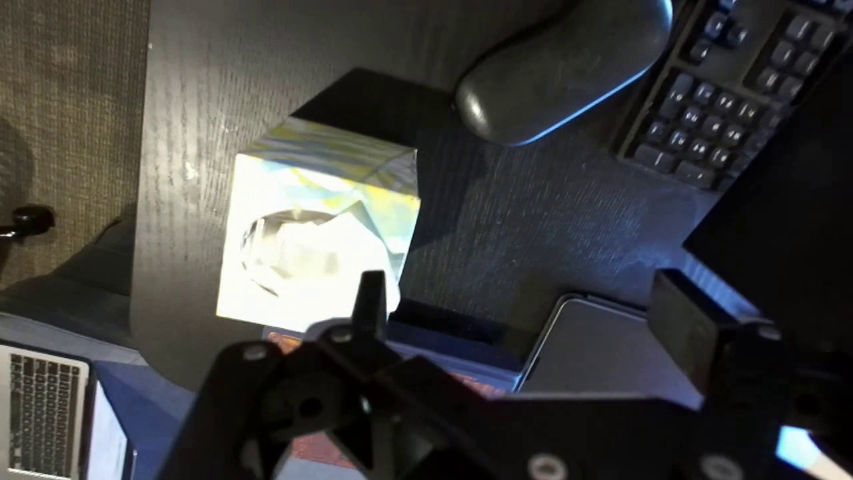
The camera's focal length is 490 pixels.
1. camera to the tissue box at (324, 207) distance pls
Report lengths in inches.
11.7 in
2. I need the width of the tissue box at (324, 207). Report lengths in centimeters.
11.1 cm
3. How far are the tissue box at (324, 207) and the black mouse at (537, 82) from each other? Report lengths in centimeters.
17.9 cm
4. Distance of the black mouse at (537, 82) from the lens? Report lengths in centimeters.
35.3 cm
